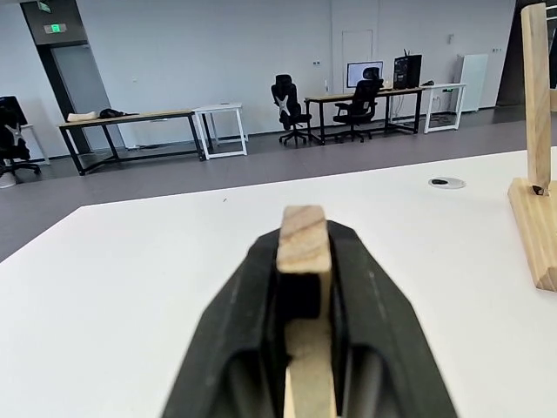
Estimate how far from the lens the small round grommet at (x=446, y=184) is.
0.417 m
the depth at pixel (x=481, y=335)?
0.181 m
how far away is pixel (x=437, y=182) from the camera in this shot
0.424 m
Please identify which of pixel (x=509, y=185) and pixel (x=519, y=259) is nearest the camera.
pixel (x=519, y=259)
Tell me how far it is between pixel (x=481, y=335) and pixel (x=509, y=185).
0.311 m
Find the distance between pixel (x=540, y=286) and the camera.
0.211 m
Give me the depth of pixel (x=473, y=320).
0.191 m
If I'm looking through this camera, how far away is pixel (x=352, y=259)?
0.069 m
